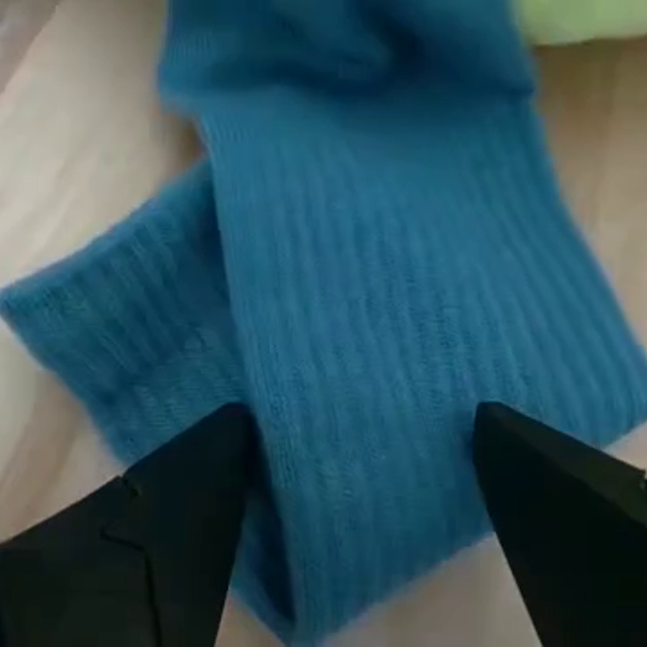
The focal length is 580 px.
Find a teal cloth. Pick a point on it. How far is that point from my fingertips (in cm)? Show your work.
Where the fingertips would meet: pixel (357, 425), depth ≈ 10.9 cm
Teal cloth: pixel (349, 281), depth ≈ 10.8 cm
Ahead = object depth - fingertip depth = 10.8 - 10.9 = -0.1 cm
Right of the fingertips ≈ -0.2 cm
Down from the fingertips ≈ -2.7 cm
Straight-line distance = sqrt(ahead^2 + right^2 + down^2) = sqrt((-0.1)^2 + (-0.2)^2 + (-2.7)^2) = 2.7 cm
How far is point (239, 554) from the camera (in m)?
0.100
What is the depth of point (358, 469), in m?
0.099
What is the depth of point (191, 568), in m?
0.072
